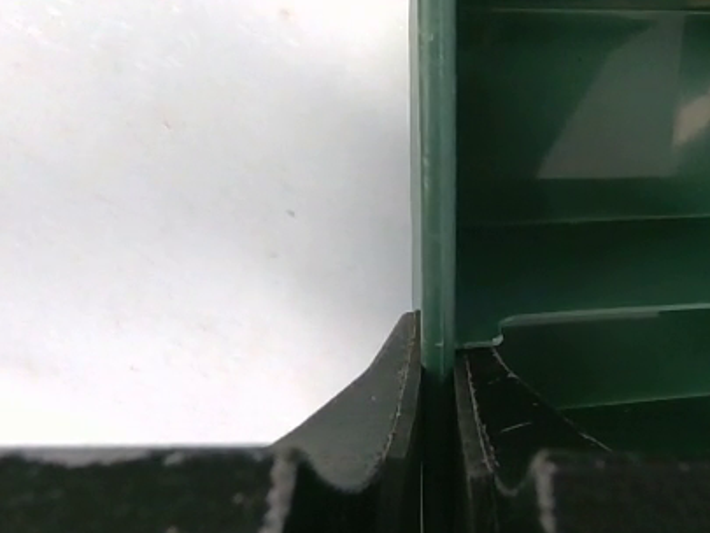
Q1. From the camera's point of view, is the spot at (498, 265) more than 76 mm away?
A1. Yes.

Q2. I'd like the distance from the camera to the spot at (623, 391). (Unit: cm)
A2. 20.7

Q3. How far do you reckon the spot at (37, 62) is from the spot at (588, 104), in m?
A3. 0.156

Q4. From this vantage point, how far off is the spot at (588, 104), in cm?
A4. 18.2

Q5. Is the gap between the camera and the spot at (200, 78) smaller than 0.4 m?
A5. Yes.

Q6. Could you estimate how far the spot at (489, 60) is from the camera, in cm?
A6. 17.8

